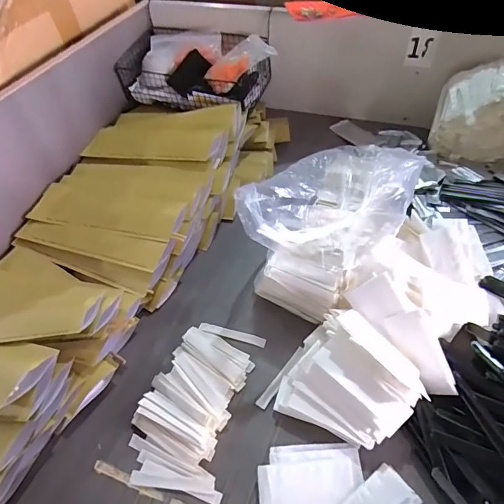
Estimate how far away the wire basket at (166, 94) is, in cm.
80.4
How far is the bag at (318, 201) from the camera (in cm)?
52.9
